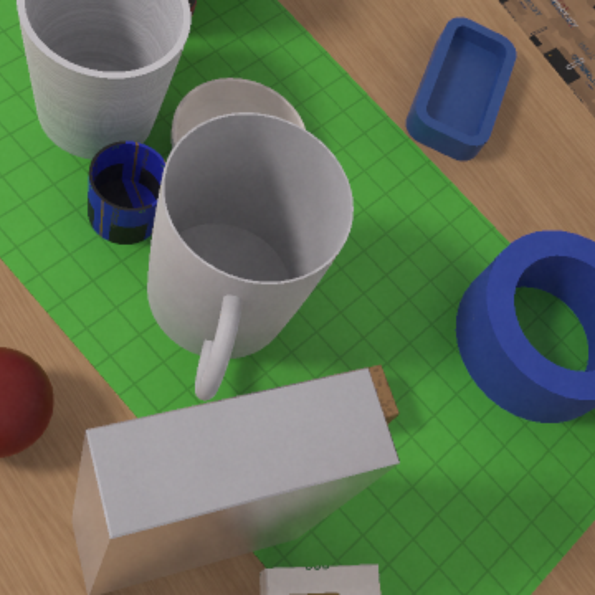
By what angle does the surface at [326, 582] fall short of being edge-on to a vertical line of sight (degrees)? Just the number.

90

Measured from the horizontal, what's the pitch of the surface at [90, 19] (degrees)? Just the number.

84

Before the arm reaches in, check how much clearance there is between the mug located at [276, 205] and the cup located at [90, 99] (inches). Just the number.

1.9

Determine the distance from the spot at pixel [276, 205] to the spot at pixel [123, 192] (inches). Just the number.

3.8

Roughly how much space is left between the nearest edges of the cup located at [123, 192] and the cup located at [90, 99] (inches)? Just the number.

0.4

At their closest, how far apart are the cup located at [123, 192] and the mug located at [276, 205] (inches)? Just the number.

0.3

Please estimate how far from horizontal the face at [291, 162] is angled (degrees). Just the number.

89

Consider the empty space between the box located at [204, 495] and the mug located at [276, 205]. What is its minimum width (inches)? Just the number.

1.3

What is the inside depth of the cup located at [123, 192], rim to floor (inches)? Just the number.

1.5

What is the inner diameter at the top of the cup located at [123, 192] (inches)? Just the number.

1.6

